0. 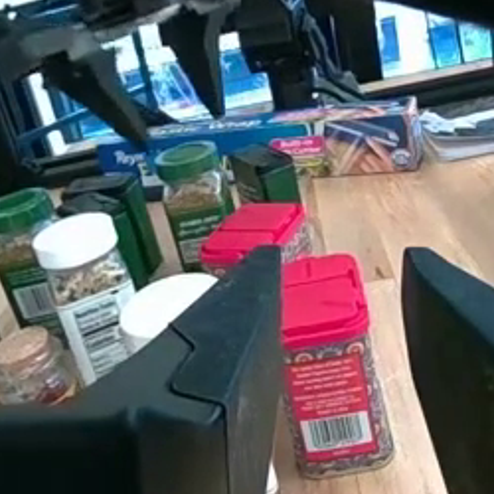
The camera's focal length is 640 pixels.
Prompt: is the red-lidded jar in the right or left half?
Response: Right

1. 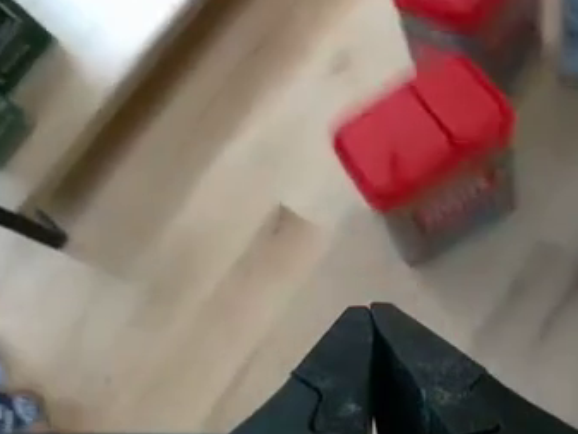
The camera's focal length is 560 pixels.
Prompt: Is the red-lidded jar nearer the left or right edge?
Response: Right

